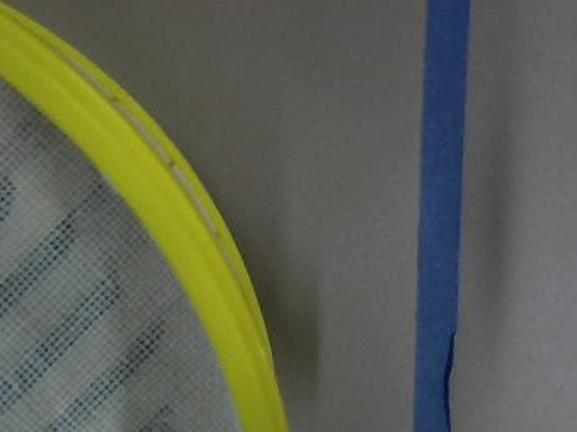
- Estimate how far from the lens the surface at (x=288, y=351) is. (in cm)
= 18.9
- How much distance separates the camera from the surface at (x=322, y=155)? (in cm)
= 18.3
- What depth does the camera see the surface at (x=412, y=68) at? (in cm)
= 18.2
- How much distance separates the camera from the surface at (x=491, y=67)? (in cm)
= 18.3
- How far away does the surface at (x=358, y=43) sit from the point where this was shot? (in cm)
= 18.0
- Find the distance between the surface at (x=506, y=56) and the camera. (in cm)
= 18.3
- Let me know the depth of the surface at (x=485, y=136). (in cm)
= 18.6
